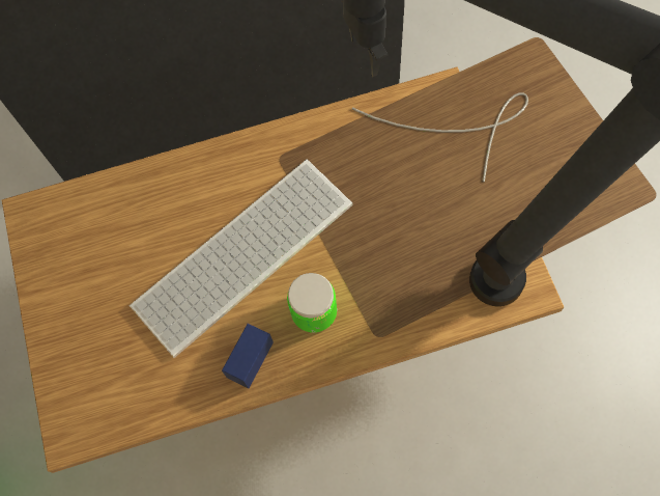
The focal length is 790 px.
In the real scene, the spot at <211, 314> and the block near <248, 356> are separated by 0.4 ft, point to point.
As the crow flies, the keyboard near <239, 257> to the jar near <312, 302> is 0.6 ft.
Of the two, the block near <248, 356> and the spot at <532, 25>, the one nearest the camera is the spot at <532, 25>.
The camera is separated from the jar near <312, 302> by 4.4 ft.
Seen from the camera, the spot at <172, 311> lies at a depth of 4.7 ft.
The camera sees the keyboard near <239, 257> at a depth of 4.8 ft.
